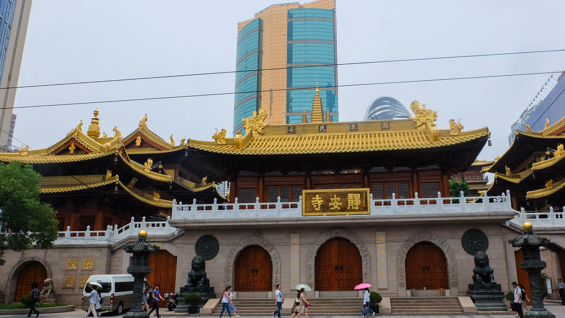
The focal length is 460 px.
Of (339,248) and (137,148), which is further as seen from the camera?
(137,148)

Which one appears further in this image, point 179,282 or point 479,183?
point 479,183

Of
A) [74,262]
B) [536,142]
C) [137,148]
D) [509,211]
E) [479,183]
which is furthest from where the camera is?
[479,183]

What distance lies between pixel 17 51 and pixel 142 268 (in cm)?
7740

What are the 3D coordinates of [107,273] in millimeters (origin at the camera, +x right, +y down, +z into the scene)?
(-9041, 5923, 24565)

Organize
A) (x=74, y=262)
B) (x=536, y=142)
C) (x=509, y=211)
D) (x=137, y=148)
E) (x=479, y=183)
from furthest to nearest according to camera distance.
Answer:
(x=479, y=183) > (x=137, y=148) > (x=536, y=142) > (x=74, y=262) > (x=509, y=211)

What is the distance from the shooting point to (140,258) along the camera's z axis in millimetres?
17431

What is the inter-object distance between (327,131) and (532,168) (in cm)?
1399

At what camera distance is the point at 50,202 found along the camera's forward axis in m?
30.1

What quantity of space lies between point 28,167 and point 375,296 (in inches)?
646

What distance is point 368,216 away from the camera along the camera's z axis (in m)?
21.4

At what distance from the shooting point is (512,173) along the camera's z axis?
36.2m

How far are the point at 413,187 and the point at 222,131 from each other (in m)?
10.9

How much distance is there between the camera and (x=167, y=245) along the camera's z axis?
23818mm

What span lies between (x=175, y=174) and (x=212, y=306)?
19.8 m

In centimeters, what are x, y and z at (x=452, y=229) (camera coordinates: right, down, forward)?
(793, 329, 2136)

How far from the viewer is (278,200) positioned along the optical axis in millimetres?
22841

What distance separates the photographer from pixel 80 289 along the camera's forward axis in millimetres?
24385

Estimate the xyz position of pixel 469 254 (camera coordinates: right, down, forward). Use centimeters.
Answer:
(858, 441, 2097)

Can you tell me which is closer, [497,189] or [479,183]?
[497,189]

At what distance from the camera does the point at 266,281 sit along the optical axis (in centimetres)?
2265

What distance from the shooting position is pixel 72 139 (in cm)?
3130

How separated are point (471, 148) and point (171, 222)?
15506 millimetres
